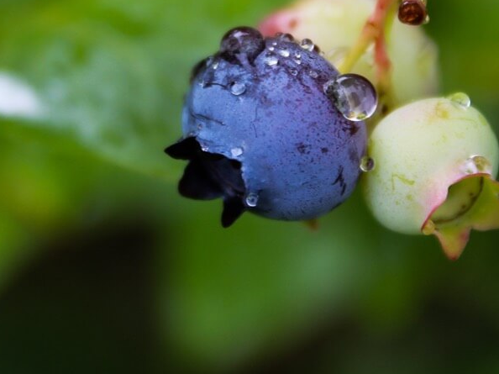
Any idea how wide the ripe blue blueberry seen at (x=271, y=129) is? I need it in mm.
12 mm
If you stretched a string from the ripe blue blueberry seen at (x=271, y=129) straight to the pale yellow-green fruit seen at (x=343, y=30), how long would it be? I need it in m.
0.013 m
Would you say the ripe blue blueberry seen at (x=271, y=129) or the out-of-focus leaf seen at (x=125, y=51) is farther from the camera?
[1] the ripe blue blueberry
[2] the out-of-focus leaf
2
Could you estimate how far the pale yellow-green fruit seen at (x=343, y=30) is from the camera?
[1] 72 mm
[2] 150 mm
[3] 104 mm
3
